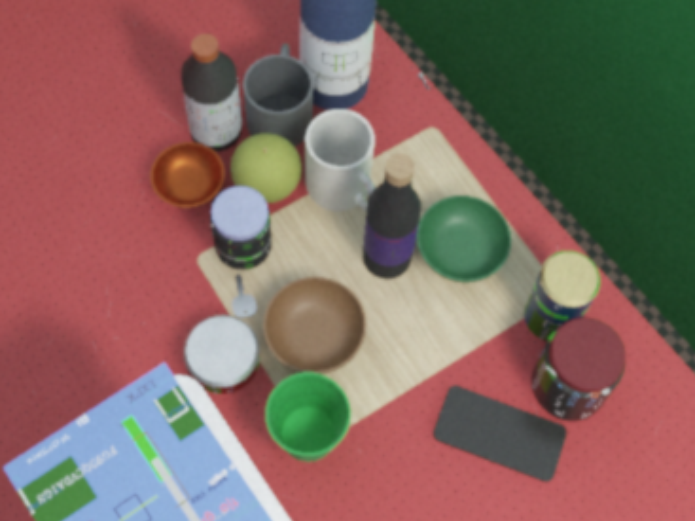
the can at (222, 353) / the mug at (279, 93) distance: 1.2 ft
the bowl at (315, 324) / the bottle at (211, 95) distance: 1.0 ft
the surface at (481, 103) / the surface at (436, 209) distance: 2.7 ft
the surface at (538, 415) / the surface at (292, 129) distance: 1.5 ft
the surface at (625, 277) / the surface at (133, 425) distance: 4.1 ft
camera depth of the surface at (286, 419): 4.5 ft
